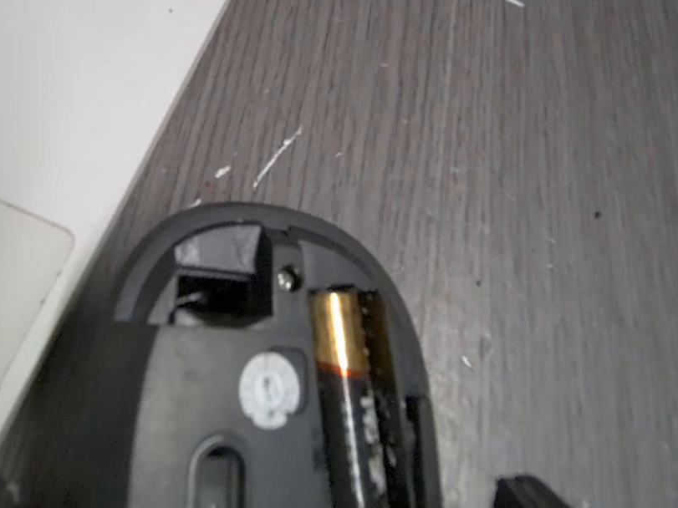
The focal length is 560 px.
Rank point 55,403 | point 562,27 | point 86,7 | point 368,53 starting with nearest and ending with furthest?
point 55,403 → point 86,7 → point 368,53 → point 562,27

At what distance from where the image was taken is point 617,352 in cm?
14.9

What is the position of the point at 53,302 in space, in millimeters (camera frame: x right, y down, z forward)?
(-57, 9, 105)

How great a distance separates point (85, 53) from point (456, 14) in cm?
10.9

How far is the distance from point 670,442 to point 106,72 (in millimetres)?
152

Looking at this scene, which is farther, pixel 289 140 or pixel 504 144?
pixel 504 144

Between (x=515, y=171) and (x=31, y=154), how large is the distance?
0.12 metres

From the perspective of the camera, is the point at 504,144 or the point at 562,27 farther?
the point at 562,27

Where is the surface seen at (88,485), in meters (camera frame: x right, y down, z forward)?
(-0.033, 0.028, 0.072)

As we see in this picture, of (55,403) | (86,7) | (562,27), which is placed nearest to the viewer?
(55,403)

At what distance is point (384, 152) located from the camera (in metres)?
0.15

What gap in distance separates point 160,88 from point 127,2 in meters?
0.03

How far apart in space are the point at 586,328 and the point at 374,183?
0.06m

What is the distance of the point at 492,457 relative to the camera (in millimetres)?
129

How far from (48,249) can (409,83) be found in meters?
0.10

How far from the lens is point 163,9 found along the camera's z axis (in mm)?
135

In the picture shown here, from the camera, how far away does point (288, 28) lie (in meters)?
0.15

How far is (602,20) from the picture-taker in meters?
0.19

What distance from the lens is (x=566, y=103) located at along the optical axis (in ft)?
0.57

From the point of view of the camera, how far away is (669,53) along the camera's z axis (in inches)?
7.64

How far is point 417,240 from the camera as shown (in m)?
0.14

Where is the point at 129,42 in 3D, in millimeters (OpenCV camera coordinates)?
(-52, -50, 129)

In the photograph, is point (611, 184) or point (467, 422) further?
point (611, 184)
